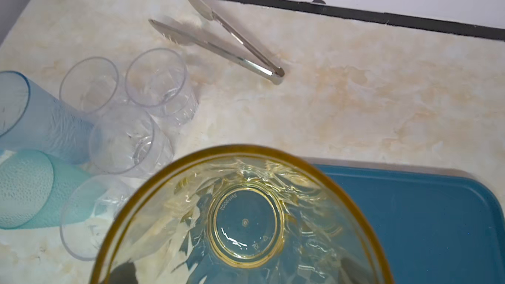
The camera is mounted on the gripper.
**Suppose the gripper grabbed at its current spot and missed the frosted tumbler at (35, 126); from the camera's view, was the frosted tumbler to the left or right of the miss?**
left

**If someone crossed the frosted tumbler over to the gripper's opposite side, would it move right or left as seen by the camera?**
right

